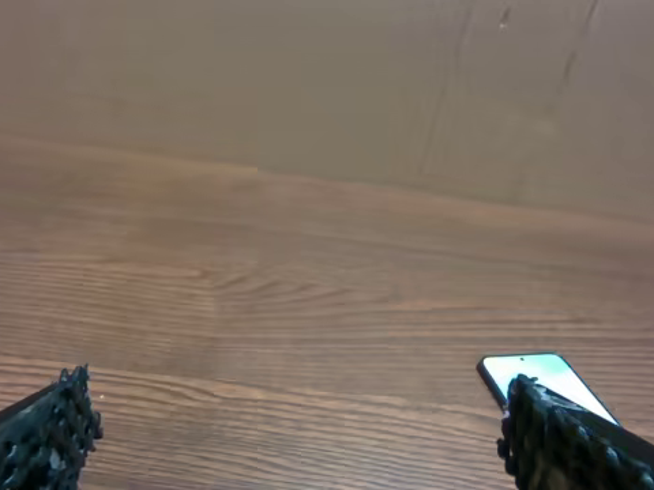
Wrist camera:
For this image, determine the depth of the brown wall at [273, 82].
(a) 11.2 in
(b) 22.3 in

b

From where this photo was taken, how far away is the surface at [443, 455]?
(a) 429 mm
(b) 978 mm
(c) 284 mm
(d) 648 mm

c

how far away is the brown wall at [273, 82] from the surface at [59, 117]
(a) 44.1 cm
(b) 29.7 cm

b

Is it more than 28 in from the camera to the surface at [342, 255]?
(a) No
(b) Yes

a

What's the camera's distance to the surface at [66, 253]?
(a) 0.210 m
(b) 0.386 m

b

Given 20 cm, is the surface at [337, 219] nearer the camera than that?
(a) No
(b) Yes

a

